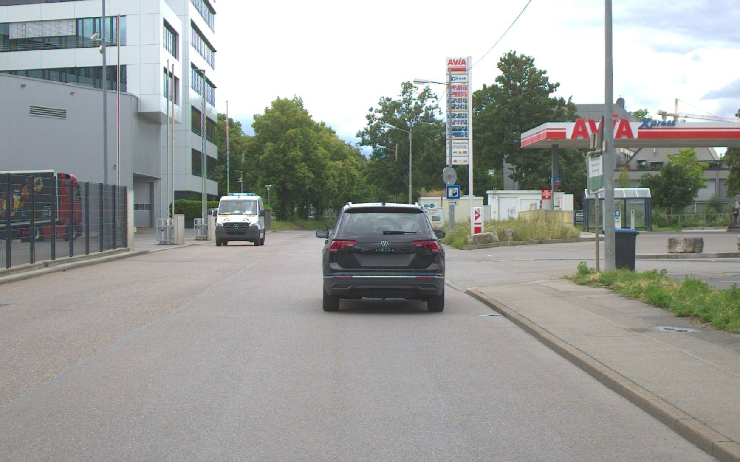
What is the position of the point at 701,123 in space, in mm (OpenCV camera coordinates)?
(16311, -5260, 71770)

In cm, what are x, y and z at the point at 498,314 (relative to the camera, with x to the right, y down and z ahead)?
(190, 123, 2154)

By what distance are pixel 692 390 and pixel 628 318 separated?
713cm

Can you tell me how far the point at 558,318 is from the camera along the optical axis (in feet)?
63.8

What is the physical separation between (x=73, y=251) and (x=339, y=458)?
29762 mm

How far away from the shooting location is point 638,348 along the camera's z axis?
15.2 meters

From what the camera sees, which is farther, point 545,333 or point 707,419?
point 545,333

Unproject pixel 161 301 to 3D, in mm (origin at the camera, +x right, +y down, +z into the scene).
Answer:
(-3485, 1183, 24342)

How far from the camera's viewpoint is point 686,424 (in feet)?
33.3

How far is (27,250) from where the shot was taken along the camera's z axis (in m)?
32.6

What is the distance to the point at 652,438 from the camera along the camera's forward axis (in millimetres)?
10022

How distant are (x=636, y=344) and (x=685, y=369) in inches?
97.7

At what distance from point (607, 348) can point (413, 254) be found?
208 inches

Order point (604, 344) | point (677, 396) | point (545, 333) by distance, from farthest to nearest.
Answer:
1. point (545, 333)
2. point (604, 344)
3. point (677, 396)

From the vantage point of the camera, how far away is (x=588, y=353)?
1507 centimetres

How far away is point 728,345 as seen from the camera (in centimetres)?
1543

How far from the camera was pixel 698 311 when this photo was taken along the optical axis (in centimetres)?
1908

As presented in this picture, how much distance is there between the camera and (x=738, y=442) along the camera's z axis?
30.8 feet

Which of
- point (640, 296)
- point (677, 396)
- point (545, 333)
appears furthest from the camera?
point (640, 296)

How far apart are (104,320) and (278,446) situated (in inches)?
436

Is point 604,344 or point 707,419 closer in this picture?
point 707,419

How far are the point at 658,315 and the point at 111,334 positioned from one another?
728cm

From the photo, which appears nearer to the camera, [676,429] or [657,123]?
[676,429]
